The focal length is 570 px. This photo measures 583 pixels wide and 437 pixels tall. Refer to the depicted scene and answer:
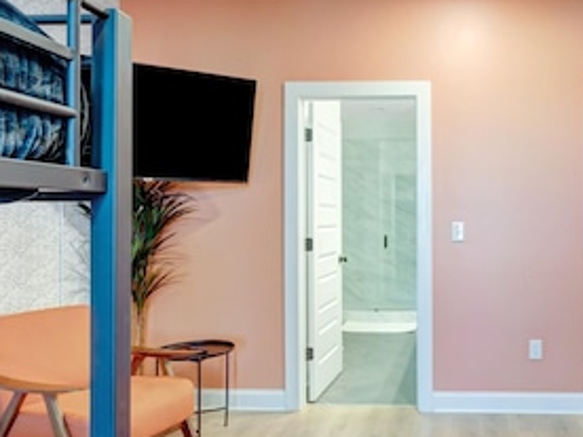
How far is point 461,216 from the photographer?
3.48 meters

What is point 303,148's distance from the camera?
12.5 feet

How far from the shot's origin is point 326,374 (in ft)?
13.6

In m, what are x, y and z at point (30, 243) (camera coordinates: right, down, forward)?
(-1.27, 0.14, 3.38)

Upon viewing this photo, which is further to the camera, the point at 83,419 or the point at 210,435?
the point at 210,435

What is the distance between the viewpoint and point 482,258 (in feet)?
11.3

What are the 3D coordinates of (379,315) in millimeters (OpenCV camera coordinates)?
(1091, 1184, 6880)

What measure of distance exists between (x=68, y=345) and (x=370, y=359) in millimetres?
2765

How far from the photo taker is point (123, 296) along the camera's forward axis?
134 centimetres

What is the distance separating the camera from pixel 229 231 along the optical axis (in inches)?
153

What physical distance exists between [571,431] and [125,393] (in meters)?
2.61

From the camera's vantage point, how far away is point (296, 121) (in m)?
3.76

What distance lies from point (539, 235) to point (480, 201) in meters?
0.43

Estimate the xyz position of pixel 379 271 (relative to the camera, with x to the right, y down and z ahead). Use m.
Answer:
(1.10, 0.65, 6.94)

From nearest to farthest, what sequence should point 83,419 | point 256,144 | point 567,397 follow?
point 83,419, point 567,397, point 256,144

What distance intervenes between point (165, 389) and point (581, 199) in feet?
8.32

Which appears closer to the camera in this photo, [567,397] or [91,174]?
[91,174]

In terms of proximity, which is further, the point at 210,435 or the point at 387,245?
the point at 387,245

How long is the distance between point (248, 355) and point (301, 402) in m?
0.45

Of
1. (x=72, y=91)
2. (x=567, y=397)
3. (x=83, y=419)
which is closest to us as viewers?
(x=72, y=91)

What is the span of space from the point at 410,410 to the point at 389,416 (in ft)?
0.55

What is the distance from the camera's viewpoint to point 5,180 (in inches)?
42.2

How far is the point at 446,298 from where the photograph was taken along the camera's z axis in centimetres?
349
